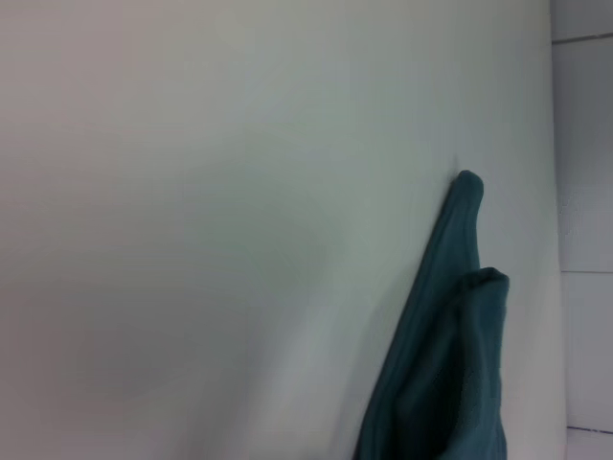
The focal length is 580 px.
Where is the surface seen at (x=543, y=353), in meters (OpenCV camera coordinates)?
(0.321, 0.157, 0.777)

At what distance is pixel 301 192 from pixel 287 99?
0.086ft

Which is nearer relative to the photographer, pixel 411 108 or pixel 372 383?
pixel 372 383

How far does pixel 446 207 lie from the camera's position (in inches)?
12.46

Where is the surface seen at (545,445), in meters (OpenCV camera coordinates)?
(0.334, 0.287, 0.802)

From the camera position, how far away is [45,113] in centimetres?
9.4

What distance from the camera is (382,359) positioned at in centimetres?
23.1

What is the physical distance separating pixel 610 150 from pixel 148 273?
0.916 metres

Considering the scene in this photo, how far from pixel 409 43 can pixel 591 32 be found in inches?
27.95

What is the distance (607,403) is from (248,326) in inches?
46.43

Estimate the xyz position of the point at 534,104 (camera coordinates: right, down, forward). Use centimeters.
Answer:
(27.1, -15.0, 68.0)

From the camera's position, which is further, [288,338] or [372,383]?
[372,383]

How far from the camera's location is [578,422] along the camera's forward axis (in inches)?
45.93

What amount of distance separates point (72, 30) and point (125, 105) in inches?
0.60

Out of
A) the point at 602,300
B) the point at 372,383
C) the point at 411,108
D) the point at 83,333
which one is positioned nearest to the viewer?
the point at 83,333

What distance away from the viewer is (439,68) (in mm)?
310

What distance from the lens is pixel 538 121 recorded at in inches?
28.31

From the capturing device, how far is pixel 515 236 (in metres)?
0.555

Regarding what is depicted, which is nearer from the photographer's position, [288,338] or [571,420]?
[288,338]

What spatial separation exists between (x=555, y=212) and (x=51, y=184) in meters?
0.909

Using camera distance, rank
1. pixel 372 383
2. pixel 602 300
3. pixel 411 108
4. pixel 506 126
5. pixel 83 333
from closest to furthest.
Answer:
pixel 83 333
pixel 372 383
pixel 411 108
pixel 506 126
pixel 602 300

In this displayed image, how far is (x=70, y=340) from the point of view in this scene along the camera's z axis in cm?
9.8

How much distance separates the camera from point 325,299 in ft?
0.600
